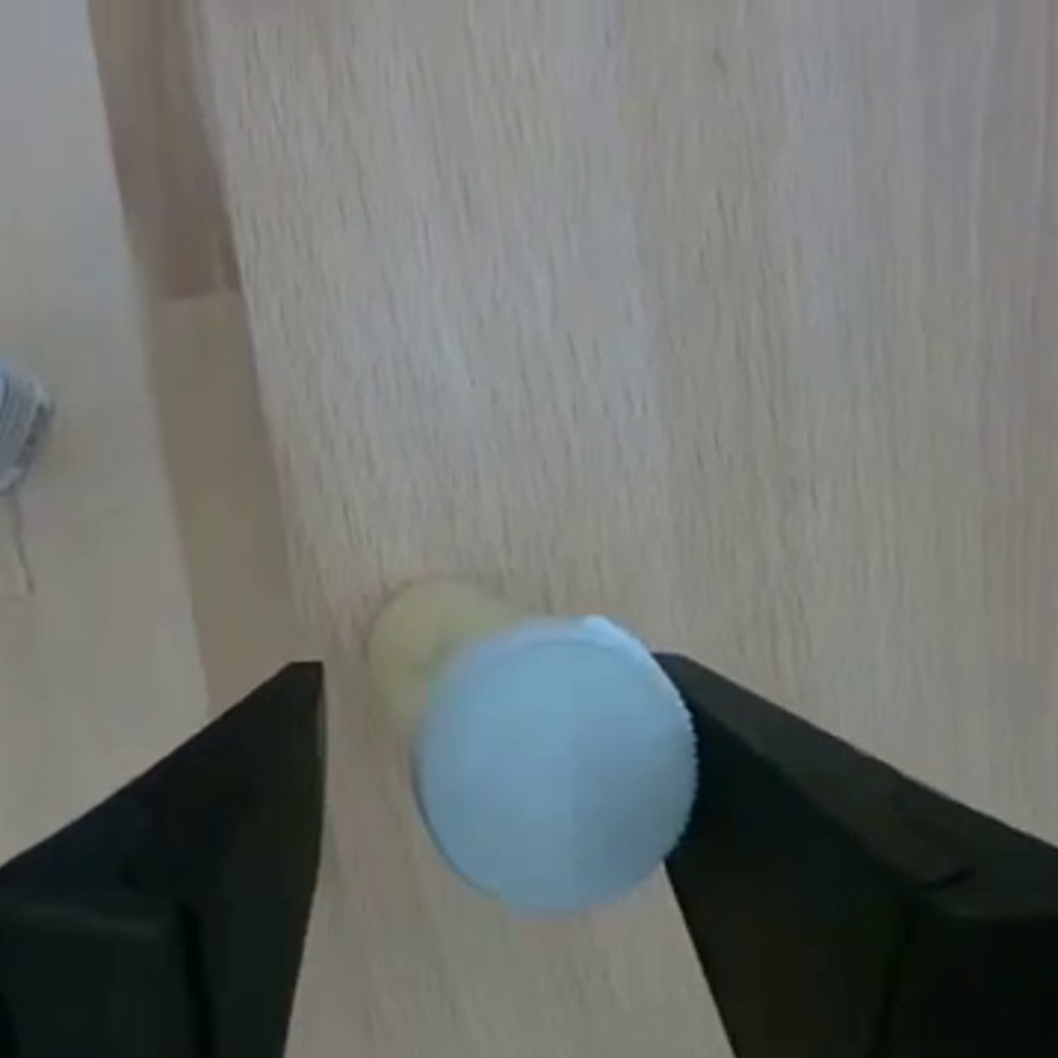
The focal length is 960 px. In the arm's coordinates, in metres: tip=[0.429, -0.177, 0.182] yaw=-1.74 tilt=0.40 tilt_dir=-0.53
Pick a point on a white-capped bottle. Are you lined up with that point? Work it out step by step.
White-capped bottle: pixel (551, 760)
Where the gripper would land: (486, 702)
Offset right in the picture ≈ 0.000 m
Offset up in the picture ≈ -0.001 m
Picture right, in the arm's axes = (cos(yaw), sin(yaw)) = (cos(-1.74), sin(-1.74)) = (-0.168, -0.986)
Picture up, in the arm's axes = (-sin(yaw), cos(yaw)) = (0.986, -0.168)
Move = offset right × picture right + offset up × picture up = 0.000 × (-0.168, -0.986) + (-0.001) × (0.986, -0.168) = (-0.001, 0.000) m
Goal = tip + move = (0.429, -0.177) + (-0.001, 0.000) = (0.428, -0.177) m
Length of the move = √((-0.001)² + 0.000²) = 0.001 m
Lined up (within 0.02 m)? 0.001 < 0.02, so yes
